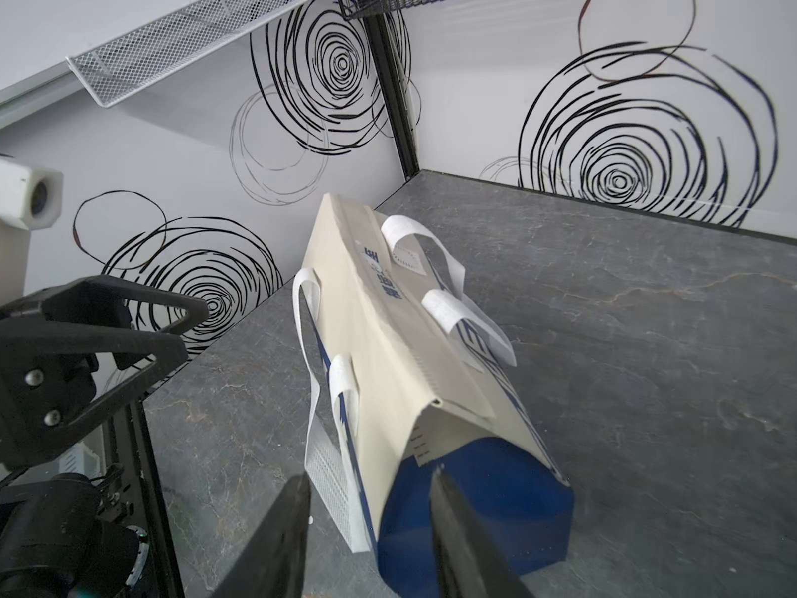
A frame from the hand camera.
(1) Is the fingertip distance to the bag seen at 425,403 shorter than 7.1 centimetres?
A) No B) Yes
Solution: B
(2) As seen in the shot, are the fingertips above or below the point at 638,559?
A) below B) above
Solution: B
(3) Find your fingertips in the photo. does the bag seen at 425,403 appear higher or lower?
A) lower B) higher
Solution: B
